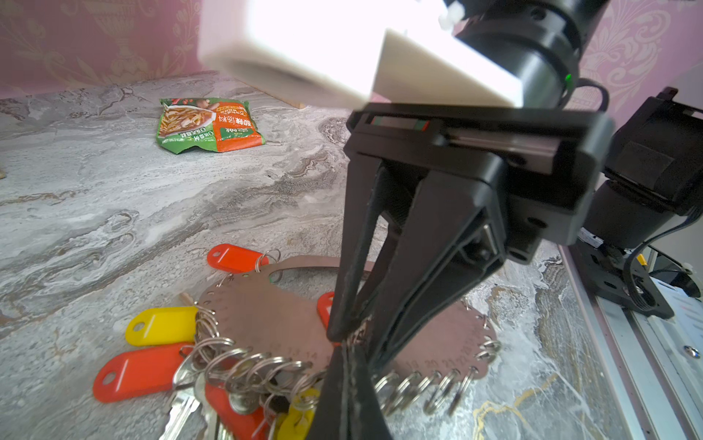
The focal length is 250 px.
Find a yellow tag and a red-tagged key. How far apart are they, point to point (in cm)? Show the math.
Yellow tag: pixel (164, 326), depth ~ 15.1 cm
Red-tagged key: pixel (137, 373), depth ~ 13.1 cm
Difference across the image ~ 1.5 cm
Depth difference = 15.1 - 13.1 = 2.0 cm
Distance = sqrt(difference across the image**2 + depth difference**2) = sqrt(1.5**2 + 2.0**2) = 2.5 cm
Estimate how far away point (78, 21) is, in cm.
38.1
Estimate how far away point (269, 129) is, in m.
0.391
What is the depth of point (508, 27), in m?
0.103
